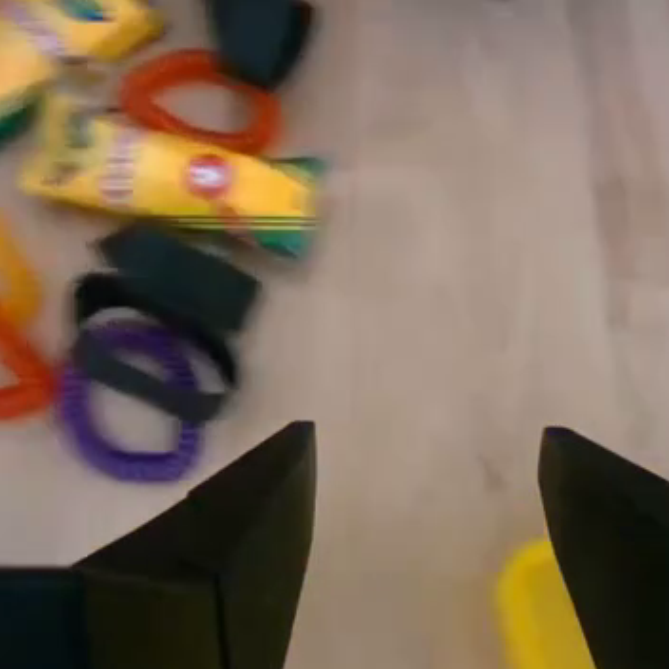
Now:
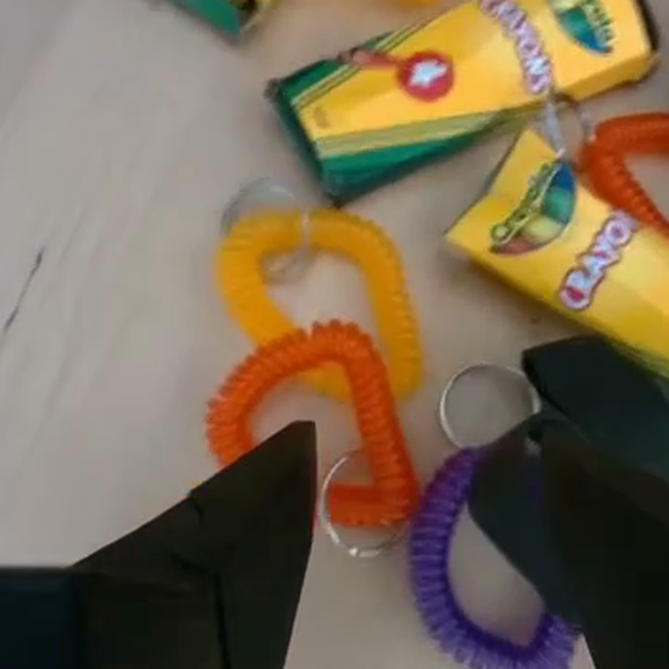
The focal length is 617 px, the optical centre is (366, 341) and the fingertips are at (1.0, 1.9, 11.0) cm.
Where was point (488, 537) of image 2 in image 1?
[120, 391]
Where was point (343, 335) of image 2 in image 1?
out of view
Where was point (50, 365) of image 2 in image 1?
out of view
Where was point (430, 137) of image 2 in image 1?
out of view
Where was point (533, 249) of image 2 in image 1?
[77, 174]
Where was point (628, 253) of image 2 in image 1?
[142, 153]
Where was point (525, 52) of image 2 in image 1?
[38, 37]
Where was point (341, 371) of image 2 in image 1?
out of view
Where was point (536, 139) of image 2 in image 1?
[64, 98]
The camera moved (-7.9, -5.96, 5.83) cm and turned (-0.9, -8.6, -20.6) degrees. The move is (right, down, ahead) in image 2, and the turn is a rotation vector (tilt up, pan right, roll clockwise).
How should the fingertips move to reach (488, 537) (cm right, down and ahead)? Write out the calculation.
Match in image 1: (120, 391)
Lens distortion: small
With the camera's turn undone = (120, 391) rotated by (0.9, 8.6, 20.6) degrees = (220, 310)
Shift in x = 220 − 488 = -268 px
Pixels from centre = 220 − 366 = -146 px
Depth = (focal length × move right − pixels from centre × move ahead) / shift = (617 × (-7.9) − (-146) × 5.83) / (-268) = (-4874.3 − (-851.18)) / (-268) = -4023.12 / (-268) = 15.0 cm
Right of the camera = (x − centre x) × depth / focal length = (488 − 366) × 15.0 / 617 = 3.0 cm
Down from the camera = (y − centre y) × depth / focal length = (537 − 341) × 15.0 / 617 = 4.8 cm
From the fingertips = (right, down, depth) − fingertips = (3.0, 4.8, 15.0) − (1.0, 1.9, 11.0) = (2.0, 2.9, 4.0) cm
Between the fingers? no
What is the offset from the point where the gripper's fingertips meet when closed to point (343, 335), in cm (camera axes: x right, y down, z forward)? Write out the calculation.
Match in image 1: out of view, so can't triangulate
Estimated depth ≈ 14.2 cm
Right of the camera = (x − centre x) × depth / focal length = (343 − 366) × 14.2 / 617 = -0.5 cm
Down from the camera = (y − centre y) × depth / focal length = (335 − 341) × 14.2 / 617 = -0.1 cm
From the fingertips = (right, down, depth) − fingertips = (-0.5, -0.1, 14.2) − (1.0, 1.9, 11.0) = (-1.5, -2.0, 3.2) cm
Between the fingers? no
